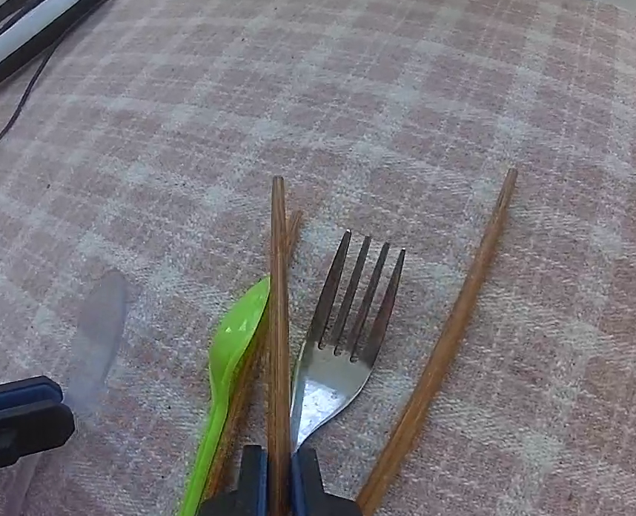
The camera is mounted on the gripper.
(1) What's the depth to point (308, 169)?
[A] 11.5 cm [B] 17.9 cm
Solution: B
(2) dist the green spoon at pixel (238, 335) to the chopstick at pixel (279, 342)?
Solution: 1.5 cm
(3) Distance to the chopstick at pixel (279, 342) exceeds distance to point (285, 503) by how much?
[A] 5.2 cm [B] 2.9 cm
Solution: B
